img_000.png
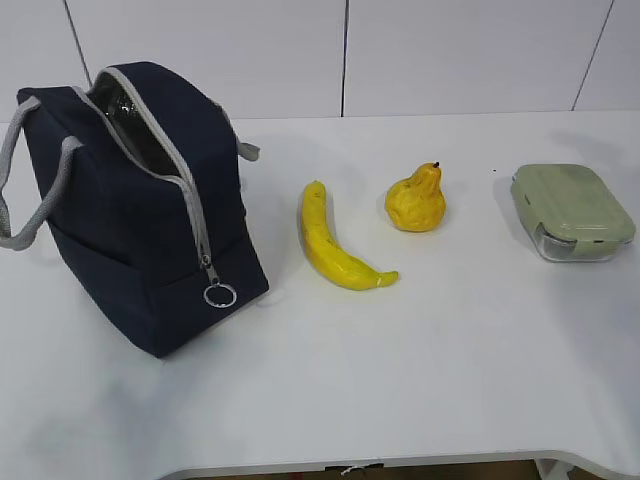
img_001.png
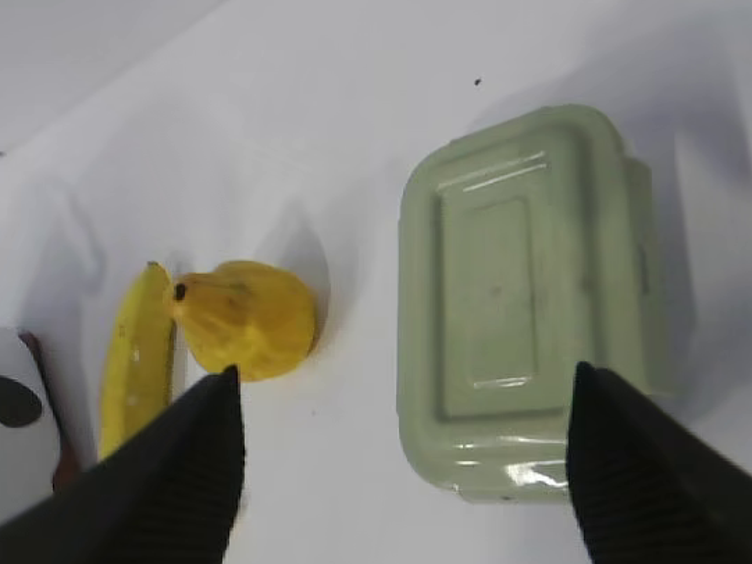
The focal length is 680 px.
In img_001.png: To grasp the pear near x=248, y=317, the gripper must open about 2.9 inches.
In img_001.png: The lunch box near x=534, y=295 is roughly 4.2 inches across.
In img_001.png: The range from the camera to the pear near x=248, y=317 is 13.9 inches.
